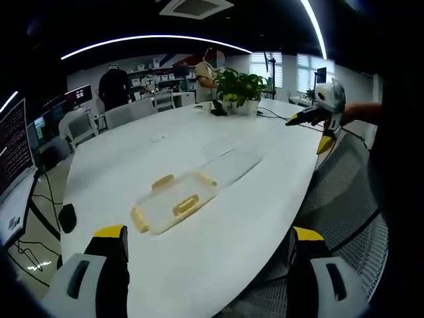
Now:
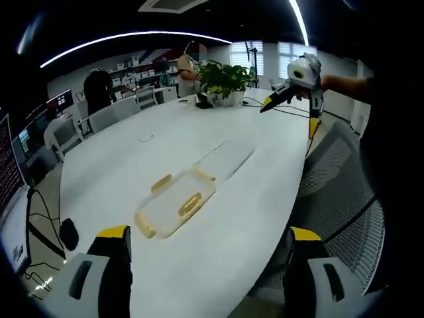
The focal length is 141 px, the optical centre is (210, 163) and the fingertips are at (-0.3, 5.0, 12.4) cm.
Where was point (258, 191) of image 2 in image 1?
[259, 199]
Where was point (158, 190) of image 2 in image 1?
[158, 188]
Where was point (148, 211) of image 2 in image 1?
[145, 209]
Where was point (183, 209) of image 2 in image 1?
[177, 209]
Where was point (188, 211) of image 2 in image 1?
[183, 211]
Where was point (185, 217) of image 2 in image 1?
[179, 217]
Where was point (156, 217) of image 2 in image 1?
[151, 214]
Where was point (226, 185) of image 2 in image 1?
[228, 190]
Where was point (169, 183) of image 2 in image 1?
[170, 184]
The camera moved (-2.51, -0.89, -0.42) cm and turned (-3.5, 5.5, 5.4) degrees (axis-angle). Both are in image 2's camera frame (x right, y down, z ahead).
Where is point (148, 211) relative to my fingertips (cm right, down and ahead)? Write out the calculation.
Match in image 1: (145, 209)
Lens distortion: too large to triangulate
Depth ≈ 27.4 cm
Right of the camera ≈ -13.4 cm
Down from the camera ≈ 10.5 cm
Offset = (right, down, depth) - fingertips = (-13.4, 10.5, 27.4) - (-0.3, 5.0, 12.4) = (-13.1, 5.5, 15.0) cm
Between the fingers? no
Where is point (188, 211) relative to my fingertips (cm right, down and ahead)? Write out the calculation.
Match in image 1: (183, 211)
Lens distortion: small
Corrected for the turn = (183, 211) rotated by (3.5, -5.5, -5.4) degrees = (174, 205)
Disparity in x = 174 - 188 = -14 px
Pixels from centre = 174 - 210 = -36 px
Depth = (focal length × move right - pixels from centre × move ahead) / disparity = (141 × (-2.51) - (-36) × (-0.42)) / (-14) = (-353.91 - 15.12) / (-14) = -369.03 / (-14) = 26.4 cm
Right of the camera ≈ -4.2 cm
Down from the camera ≈ 9.3 cm
Offset = (right, down, depth) - fingertips = (-4.2, 9.3, 26.4) - (-0.3, 5.0, 12.4) = (-3.9, 4.3, 14.0) cm
Between the fingers? no
